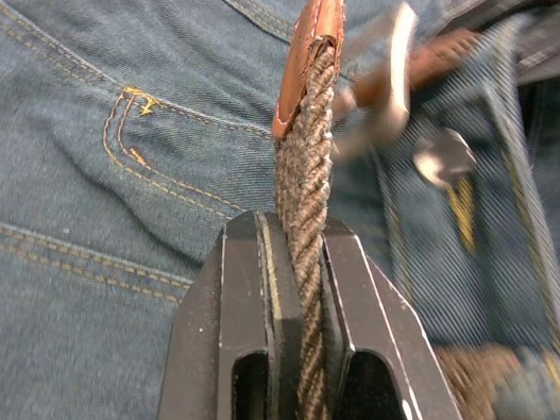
Give me the depth of the braided belt located at (304, 179). Answer in inches.
Depth: 3 in.
Guess how far the spot at (31, 294) is from the lens. Answer in inches.
It's 6 in away.
Which one is farther, camera-wise: the spot at (300, 353) or the spot at (31, 399)?
The spot at (31, 399), by depth.
Depth to the spot at (329, 23), please. Answer in inches.
I'd say 3 in.
Please compare the spot at (225, 249) and the spot at (2, 51) and say which is nearer to the camera.
the spot at (225, 249)
Compute the depth of the spot at (208, 133) in camera coordinates. Answer in inches.
Its depth is about 7 in.
